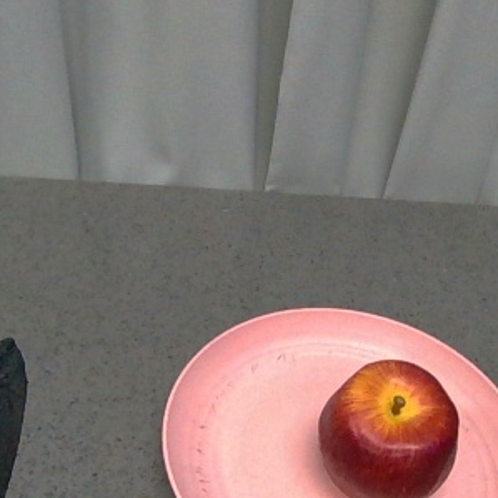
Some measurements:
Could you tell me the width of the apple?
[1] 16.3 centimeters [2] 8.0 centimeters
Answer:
[2] 8.0 centimeters
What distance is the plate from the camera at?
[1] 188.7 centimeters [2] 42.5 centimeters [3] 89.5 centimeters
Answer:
[2] 42.5 centimeters
